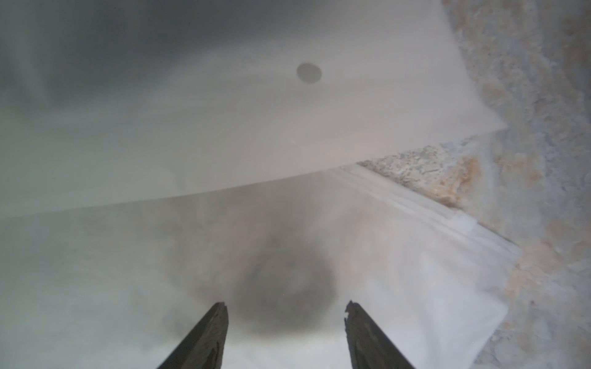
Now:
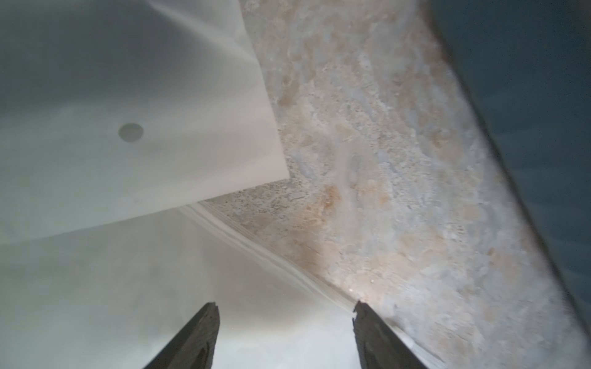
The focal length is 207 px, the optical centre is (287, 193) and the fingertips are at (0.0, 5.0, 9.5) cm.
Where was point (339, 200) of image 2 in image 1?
[478, 176]
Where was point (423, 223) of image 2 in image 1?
[578, 209]
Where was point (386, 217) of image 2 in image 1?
[533, 199]
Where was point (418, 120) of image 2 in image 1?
[588, 80]
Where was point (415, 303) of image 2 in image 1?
[557, 301]
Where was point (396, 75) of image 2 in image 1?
[568, 22]
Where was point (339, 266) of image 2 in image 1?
[471, 251]
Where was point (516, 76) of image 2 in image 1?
out of view
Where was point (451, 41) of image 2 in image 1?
out of view
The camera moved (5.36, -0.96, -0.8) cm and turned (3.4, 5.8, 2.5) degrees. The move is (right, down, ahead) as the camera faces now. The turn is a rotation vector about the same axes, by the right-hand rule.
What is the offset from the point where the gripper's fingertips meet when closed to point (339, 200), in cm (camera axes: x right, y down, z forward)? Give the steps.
Match in image 1: (478, 176)
Lens distortion: small
Without the rotation = (478, 176) rotated by (-3.4, -5.8, -2.5) degrees = (441, 182)
Shift in x = 441 − 339 = 102 px
Pixels from centre = 441 − 287 = 154 px
Depth = (focal length × move right − pixels from centre × move ahead) / shift = (207 × 5.36 − 154 × (-0.8)) / 102 = (1109.52 − (-123.2)) / 102 = 1232.72 / 102 = 12.1 cm
Right of the camera = (x − centre x) × depth / focal length = (339 − 287) × 12.1 / 207 = 3.0 cm
Down from the camera = (y − centre y) × depth / focal length = (200 − 193) × 12.1 / 207 = 0.4 cm
From the fingertips = (right, down, depth) − fingertips = (3.0, 0.4, 12.1) − (0.0, 5.0, 9.5) = (3.0, -4.6, 2.6) cm
Between the fingers? no
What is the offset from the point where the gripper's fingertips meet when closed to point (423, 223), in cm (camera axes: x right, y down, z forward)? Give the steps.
Match in image 1: (578, 209)
Lens distortion: small
Without the rotation = (578, 209) rotated by (-3.4, -5.8, -2.5) degrees = (525, 208)
Shift in x = 525 − 423 = 102 px
Pixels from centre = 525 − 287 = 238 px
Depth = (focal length × move right − pixels from centre × move ahead) / shift = (207 × 5.36 − 238 × (-0.8)) / 102 = (1109.52 − (-190.4)) / 102 = 1299.92 / 102 = 12.7 cm
Right of the camera ≈ 8.4 cm
Down from the camera ≈ 1.7 cm
From the fingertips = (right, down, depth) − fingertips = (8.4, 1.7, 12.7) − (0.0, 5.0, 9.5) = (8.4, -3.3, 3.2) cm
Between the fingers? no
